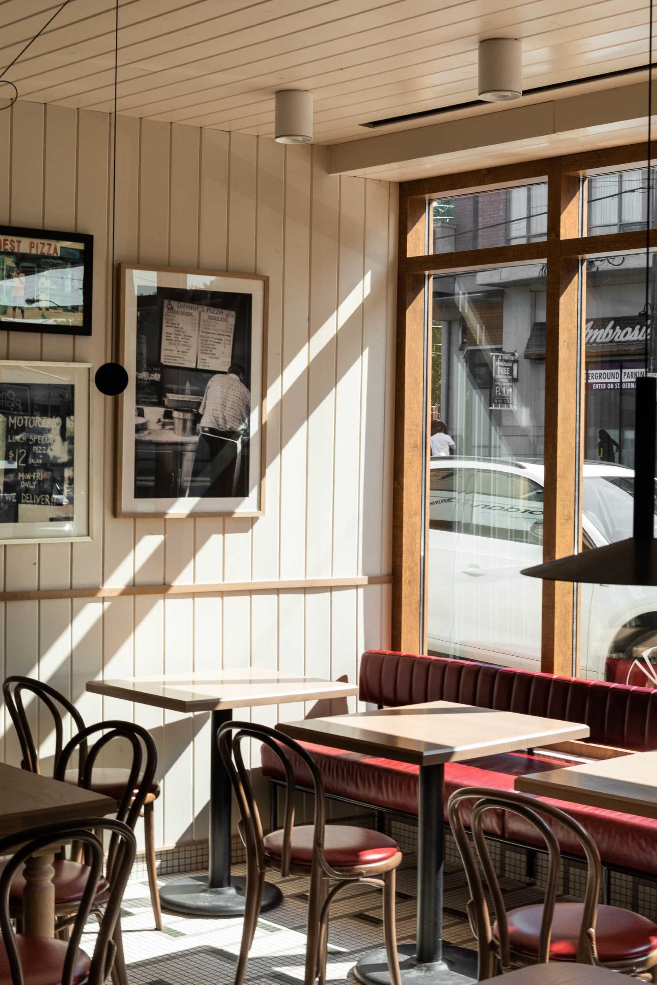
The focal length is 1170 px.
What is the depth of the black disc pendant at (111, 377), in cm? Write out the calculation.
Edges: (111, 362), (111, 397)
Real size ≈ 13.3 cm
Size in the image = 397 - 362 = 35 px
Depth = focal length * real size / size in the image = 1170 * 13.3 / 35 = 444.6 cm
